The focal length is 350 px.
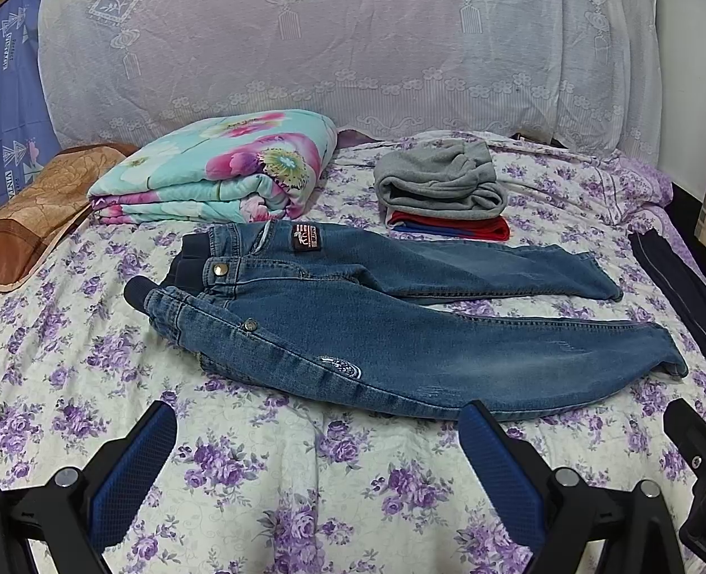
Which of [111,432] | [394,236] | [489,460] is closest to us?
[489,460]

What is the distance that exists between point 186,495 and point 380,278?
306mm

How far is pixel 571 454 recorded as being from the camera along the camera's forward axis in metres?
0.232

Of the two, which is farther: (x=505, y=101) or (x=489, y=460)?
(x=505, y=101)

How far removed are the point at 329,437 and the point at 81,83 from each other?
1.113m

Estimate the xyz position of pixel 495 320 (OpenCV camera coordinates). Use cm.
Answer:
(16.0, 3.5, 36.4)

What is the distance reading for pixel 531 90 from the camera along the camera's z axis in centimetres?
67.1

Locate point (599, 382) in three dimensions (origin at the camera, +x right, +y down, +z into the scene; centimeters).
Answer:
(25.2, 8.9, 27.4)

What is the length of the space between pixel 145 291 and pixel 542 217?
71.2 centimetres

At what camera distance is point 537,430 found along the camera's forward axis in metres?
0.258

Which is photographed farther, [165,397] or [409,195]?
[409,195]

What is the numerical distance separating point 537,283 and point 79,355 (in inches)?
22.13

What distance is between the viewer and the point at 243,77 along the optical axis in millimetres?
730

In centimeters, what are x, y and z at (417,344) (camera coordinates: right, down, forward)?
(6.5, 5.5, 33.5)

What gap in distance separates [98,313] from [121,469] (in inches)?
14.37

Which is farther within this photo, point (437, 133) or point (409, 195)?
point (437, 133)

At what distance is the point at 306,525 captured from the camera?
0.183 m

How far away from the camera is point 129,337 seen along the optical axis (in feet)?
1.015

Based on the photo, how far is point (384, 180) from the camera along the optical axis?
512 mm

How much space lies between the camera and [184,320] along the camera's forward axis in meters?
0.250

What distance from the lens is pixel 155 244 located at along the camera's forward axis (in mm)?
468

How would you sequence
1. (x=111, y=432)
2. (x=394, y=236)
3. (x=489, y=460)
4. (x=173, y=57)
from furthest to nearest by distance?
(x=173, y=57), (x=394, y=236), (x=111, y=432), (x=489, y=460)

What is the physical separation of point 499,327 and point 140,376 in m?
0.373
